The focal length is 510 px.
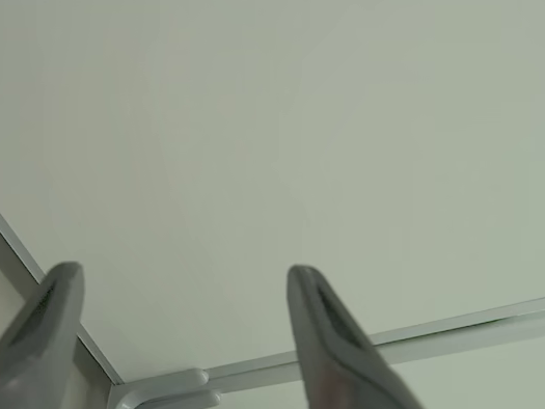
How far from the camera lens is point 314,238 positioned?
739 mm

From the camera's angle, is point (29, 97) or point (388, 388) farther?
point (29, 97)

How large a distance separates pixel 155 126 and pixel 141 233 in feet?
0.55

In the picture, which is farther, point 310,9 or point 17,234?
point 17,234

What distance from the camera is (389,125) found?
0.66 m

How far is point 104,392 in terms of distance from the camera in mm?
936

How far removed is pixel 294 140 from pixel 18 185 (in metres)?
0.37

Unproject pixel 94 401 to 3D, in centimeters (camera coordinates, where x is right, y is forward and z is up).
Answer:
(-33.3, 89.5, -37.6)

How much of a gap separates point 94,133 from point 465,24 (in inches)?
17.03

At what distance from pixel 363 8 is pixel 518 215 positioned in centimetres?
35.8

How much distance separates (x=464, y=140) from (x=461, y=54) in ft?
0.36

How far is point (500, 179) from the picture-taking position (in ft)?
2.33

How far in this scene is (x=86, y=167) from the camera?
645mm

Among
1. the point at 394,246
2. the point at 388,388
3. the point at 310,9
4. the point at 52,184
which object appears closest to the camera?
the point at 388,388

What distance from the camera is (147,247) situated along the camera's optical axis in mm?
722

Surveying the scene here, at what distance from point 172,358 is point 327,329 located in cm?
82.7

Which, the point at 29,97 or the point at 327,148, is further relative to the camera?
the point at 327,148

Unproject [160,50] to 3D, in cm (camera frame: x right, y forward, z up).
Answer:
(-12.7, 57.7, 17.5)

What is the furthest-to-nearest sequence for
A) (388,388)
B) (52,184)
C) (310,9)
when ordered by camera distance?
(52,184), (310,9), (388,388)

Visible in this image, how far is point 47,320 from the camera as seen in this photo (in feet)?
0.27

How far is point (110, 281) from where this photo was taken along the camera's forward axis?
0.75 m

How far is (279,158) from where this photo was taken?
2.180 ft

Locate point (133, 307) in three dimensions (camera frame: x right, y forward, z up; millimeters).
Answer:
(-221, 783, -166)
